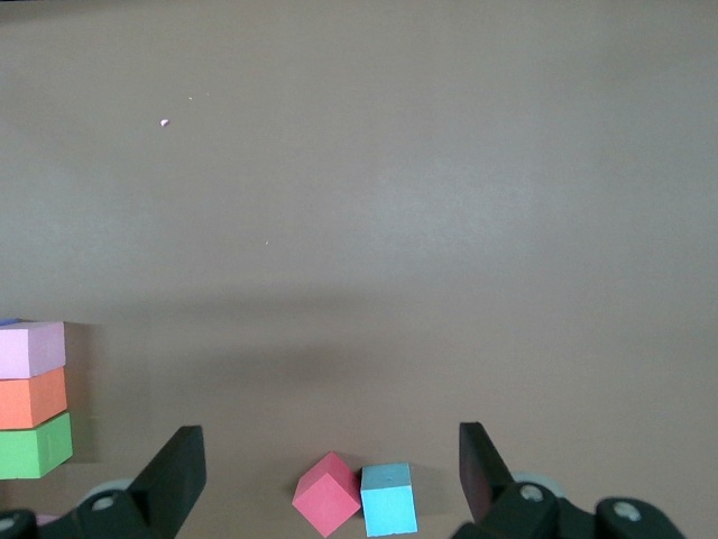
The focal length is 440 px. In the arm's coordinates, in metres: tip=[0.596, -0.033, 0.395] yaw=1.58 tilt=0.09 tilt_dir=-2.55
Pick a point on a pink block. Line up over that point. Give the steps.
Pink block: at (328, 499)
Going straight down, the gripper lands at: (365, 305)
Offset right in the image ≈ -0.046 m
Offset up in the image ≈ -0.227 m
Image right, in the arm's axes = (cos(yaw), sin(yaw)) = (cos(1.58), sin(1.58)) = (-0.009, 1.000)
Image up, in the arm's axes = (-sin(yaw), cos(yaw)) = (-1.000, -0.009)
Move = offset right × image right + offset up × image up = -0.046 × (-0.009, 1.000) + (-0.227) × (-1.000, -0.009) = (0.227, -0.044) m
New position = tip + move = (0.596, -0.033) + (0.227, -0.044) = (0.823, -0.077) m
Distance to move = √(0.227² + (-0.044)²) = 0.231 m
Lined up before moving (within 0.02 m)? 0.231 ≥ 0.02, so no
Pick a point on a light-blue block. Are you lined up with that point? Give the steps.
Light-blue block: at (387, 493)
Going straight down, the gripper lands at: (365, 305)
Offset right in the image ≈ 0.025 m
Offset up in the image ≈ -0.221 m
Image right, in the arm's axes = (cos(yaw), sin(yaw)) = (cos(1.58), sin(1.58)) = (-0.009, 1.000)
Image up, in the arm's axes = (-sin(yaw), cos(yaw)) = (-1.000, -0.009)
Move = offset right × image right + offset up × image up = 0.025 × (-0.009, 1.000) + (-0.221) × (-1.000, -0.009) = (0.221, 0.027) m
New position = tip + move = (0.596, -0.033) + (0.221, 0.027) = (0.817, -0.006) m
Distance to move = √(0.221² + 0.027²) = 0.223 m
Lined up (within 0.02 m)? 0.223 ≥ 0.02, so no
